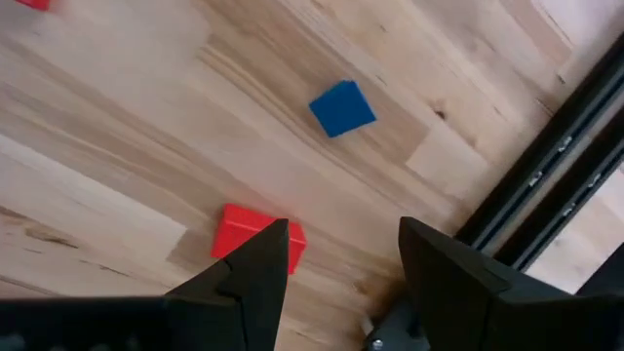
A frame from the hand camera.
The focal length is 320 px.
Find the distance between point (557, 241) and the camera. 31.3 cm
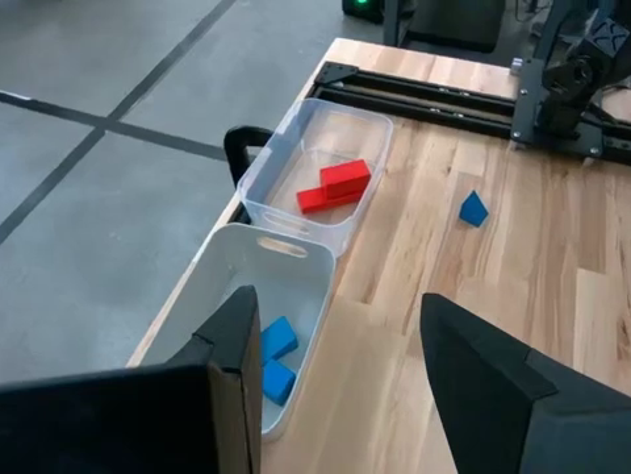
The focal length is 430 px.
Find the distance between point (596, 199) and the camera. 56.1 cm
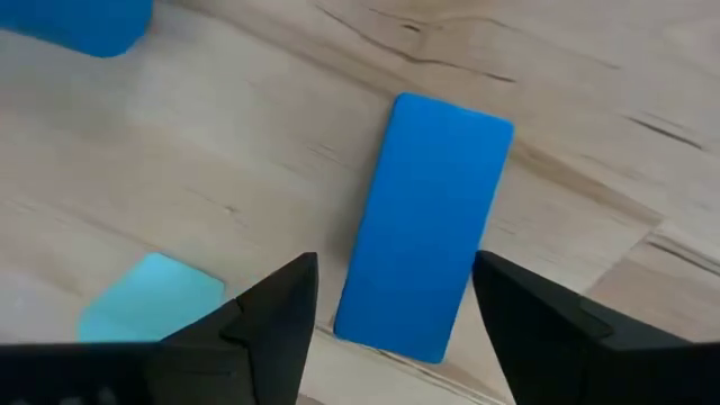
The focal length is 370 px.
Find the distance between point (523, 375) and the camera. 8.0 cm
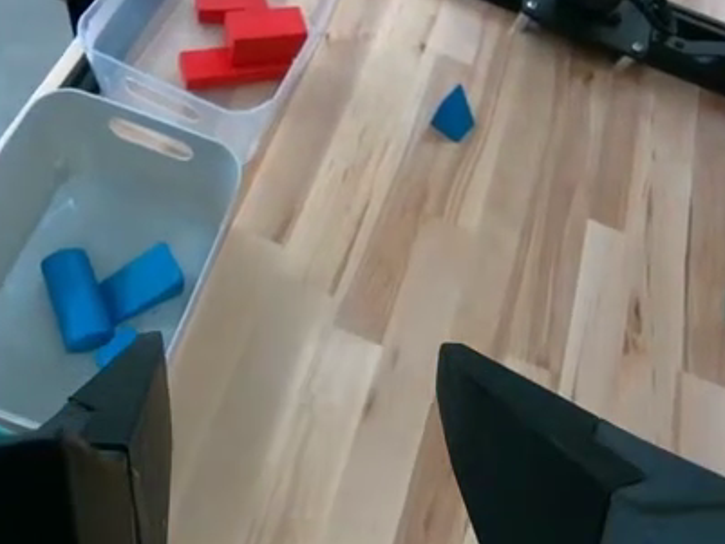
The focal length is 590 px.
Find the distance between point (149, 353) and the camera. 8.7 cm
